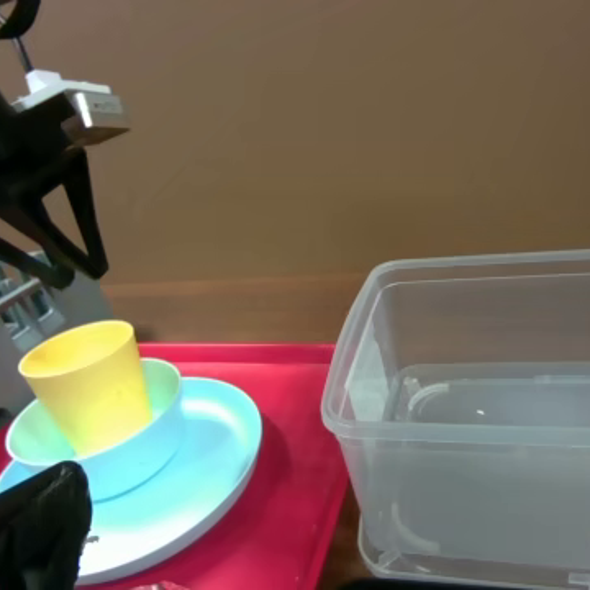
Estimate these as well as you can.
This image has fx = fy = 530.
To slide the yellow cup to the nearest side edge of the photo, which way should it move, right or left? left
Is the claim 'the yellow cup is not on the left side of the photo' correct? no
